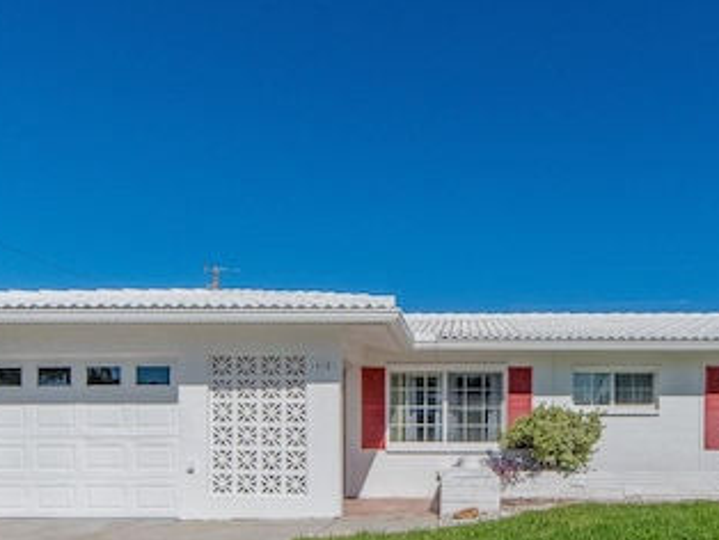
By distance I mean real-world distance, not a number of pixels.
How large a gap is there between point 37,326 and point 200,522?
144 inches

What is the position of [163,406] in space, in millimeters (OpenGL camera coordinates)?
(-2838, -2031, -10788)

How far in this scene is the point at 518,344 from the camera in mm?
12558

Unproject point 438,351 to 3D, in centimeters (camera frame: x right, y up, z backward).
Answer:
(142, -149, -1301)

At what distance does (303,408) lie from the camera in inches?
412

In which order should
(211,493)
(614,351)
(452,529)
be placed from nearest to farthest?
1. (452,529)
2. (211,493)
3. (614,351)

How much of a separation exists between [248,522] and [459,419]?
4.69 m

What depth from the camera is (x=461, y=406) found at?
13179 mm

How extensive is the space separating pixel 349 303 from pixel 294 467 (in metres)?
2.53

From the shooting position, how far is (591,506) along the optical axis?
33.4 feet

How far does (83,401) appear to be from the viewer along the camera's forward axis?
10949 mm

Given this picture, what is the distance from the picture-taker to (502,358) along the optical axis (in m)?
13.0

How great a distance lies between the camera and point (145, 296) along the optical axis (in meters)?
11.9

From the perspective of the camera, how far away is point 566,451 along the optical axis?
11060 mm

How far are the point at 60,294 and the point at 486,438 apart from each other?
7.46 meters

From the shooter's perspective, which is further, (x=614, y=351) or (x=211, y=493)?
(x=614, y=351)

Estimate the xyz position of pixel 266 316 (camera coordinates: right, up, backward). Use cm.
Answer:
(-124, -68, -1009)

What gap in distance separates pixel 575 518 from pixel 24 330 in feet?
26.7

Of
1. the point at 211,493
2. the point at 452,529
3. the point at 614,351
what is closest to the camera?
the point at 452,529

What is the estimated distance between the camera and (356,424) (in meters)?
13.1

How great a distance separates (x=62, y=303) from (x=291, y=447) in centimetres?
379

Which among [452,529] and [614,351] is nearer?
[452,529]

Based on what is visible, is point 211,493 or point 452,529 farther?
point 211,493
